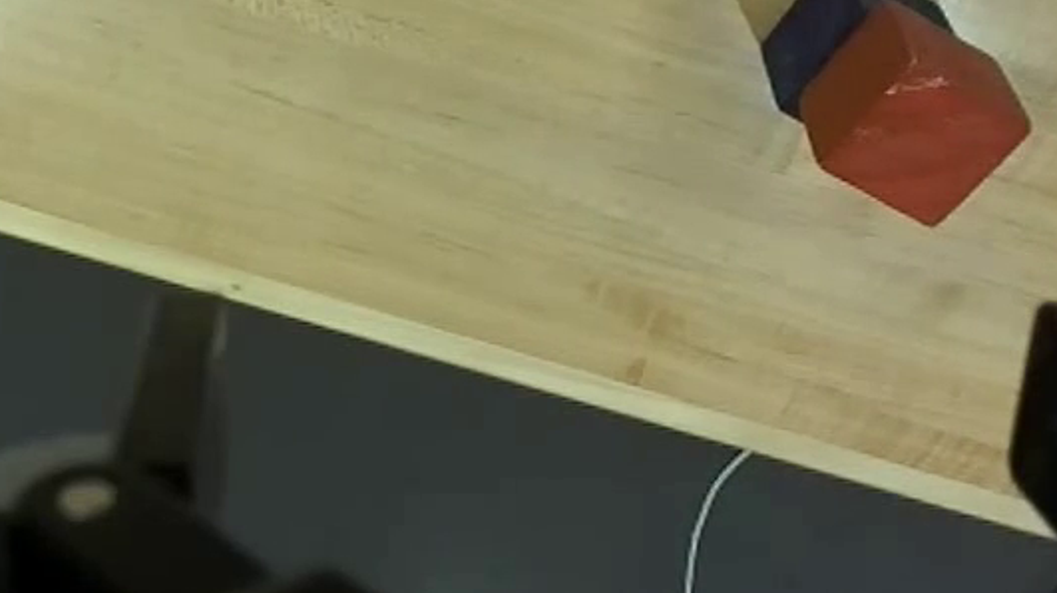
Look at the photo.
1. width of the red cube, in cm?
6.5 cm
